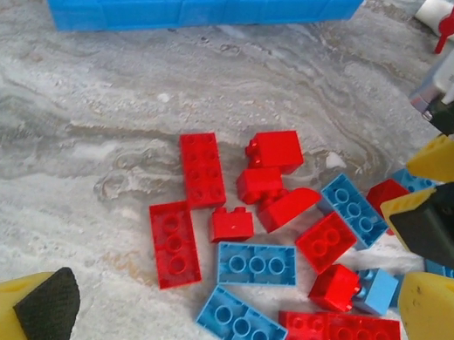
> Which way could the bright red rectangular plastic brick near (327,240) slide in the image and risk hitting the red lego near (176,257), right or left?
left
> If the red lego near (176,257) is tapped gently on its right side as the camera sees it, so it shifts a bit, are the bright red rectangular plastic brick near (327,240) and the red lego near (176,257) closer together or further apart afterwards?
further apart
